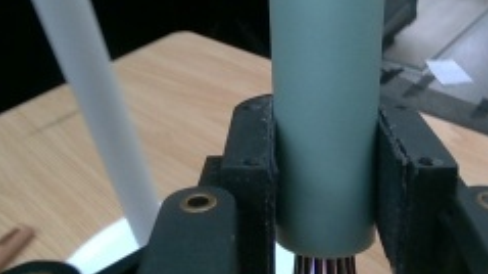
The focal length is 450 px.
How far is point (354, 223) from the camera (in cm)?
9.3
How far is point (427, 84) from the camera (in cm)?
174.0
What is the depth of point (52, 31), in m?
0.172
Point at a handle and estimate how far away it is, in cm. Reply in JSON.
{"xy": [327, 58], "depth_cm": 8.3}
